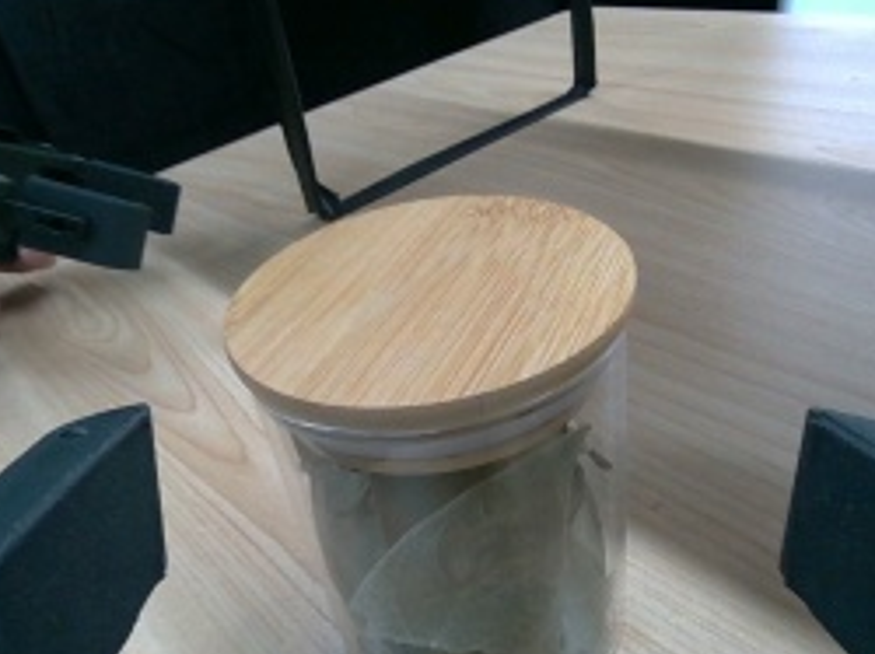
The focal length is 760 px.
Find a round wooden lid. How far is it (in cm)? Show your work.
Pixel: (428, 313)
Endpoints: (230, 340), (632, 290)
Size in the image = √((632 - 230)² + (340 - 290)²) = 405 px
True size ≈ 6.2 cm
Depth = focal length × true size / size in the image = 760 × 6.2 / 405 = 11.6 cm
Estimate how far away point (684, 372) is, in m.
0.229
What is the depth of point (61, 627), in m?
0.072
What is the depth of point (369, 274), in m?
0.130
